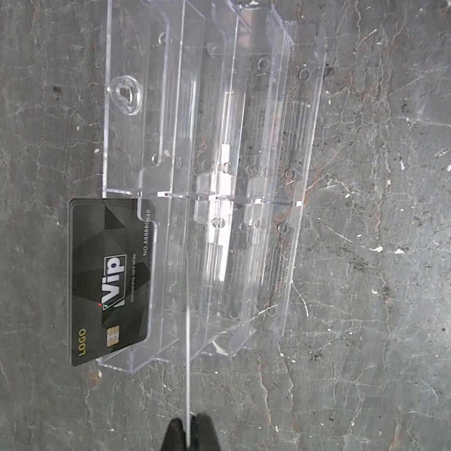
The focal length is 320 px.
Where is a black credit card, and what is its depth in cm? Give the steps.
Pixel: (110, 224)
Endpoints: (111, 198), (111, 352)
Size in pixels = 352 - 198 = 154 px
Real size ≈ 8.7 cm
Depth = focal length * real size / size in pixels = 320 * 8.7 / 154 = 18.1 cm
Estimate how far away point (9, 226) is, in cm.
33.9
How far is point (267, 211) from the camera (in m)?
0.24
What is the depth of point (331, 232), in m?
0.23
